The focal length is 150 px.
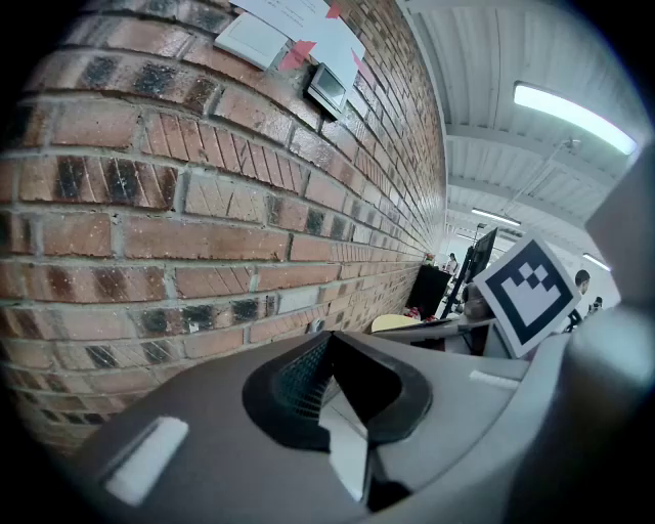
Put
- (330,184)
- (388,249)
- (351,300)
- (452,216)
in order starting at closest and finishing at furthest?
(330,184), (351,300), (388,249), (452,216)

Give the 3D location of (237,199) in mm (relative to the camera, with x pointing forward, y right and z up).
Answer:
(187, -124, 84)

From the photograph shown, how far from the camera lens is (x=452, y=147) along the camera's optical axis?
1.995 meters

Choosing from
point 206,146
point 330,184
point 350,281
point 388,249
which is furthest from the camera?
point 388,249

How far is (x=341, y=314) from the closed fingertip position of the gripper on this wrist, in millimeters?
460

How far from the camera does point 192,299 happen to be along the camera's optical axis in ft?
0.585

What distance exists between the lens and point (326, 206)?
0.317 m

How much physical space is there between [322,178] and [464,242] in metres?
4.926

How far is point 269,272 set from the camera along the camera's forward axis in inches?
10.51

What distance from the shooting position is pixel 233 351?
25.4 centimetres

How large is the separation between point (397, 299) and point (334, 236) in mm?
1199

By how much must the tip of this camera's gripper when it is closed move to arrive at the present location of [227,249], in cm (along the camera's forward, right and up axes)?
(8.9, -15.2, 6.9)

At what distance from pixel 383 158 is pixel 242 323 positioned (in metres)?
0.574

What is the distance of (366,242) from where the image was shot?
503mm

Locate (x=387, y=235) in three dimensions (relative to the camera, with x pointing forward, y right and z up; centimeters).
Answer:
(62.8, 25.2, 10.3)

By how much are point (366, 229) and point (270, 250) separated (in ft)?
1.058

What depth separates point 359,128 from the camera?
303 mm

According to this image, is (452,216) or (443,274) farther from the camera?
(452,216)

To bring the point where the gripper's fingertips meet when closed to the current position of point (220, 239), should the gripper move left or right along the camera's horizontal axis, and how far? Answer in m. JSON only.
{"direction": "left", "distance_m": 0.157}

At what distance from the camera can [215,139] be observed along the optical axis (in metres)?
0.135

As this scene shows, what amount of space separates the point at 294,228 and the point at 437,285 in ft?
7.671

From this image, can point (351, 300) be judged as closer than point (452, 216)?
Yes

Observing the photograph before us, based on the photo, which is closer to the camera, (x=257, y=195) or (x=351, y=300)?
(x=257, y=195)

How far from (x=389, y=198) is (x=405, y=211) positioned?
0.264 meters

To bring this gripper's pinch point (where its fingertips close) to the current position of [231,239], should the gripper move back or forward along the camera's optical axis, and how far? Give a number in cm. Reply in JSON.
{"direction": "forward", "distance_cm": 9.0}

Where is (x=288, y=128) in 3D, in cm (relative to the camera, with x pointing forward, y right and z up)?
(19.5, -6.3, 20.7)

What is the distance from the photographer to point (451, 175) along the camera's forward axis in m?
2.752
